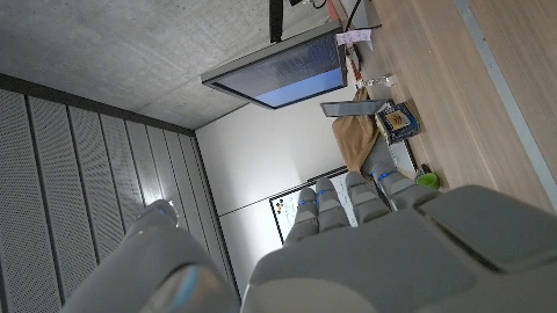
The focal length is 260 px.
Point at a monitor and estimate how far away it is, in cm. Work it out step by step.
Pixel: (293, 71)
Edges: (233, 95), (344, 51)
Apparent size = √((344 - 233)² + (95 - 51)²) = 119 px
Real size ≈ 36.9 cm
Distance = focal length · real size / apparent size = 260 · 36.9 / 119 = 80.6 cm
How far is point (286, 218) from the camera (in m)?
2.17
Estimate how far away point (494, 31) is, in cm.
23.7
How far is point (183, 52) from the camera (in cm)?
158.8
